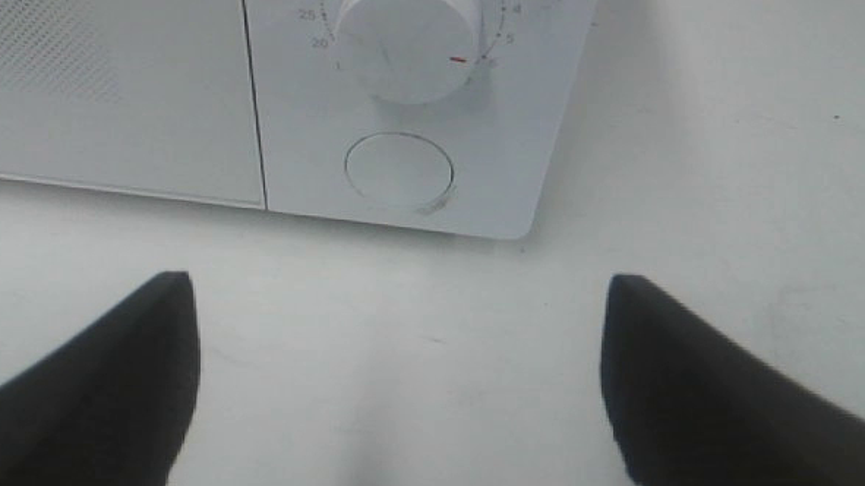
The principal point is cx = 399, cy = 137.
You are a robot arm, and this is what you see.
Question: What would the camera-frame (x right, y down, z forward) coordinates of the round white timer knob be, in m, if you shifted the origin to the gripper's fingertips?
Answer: (0.002, -0.057, 0.059)

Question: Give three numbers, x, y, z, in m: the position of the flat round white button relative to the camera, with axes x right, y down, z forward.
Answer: (0.001, 0.013, 0.240)

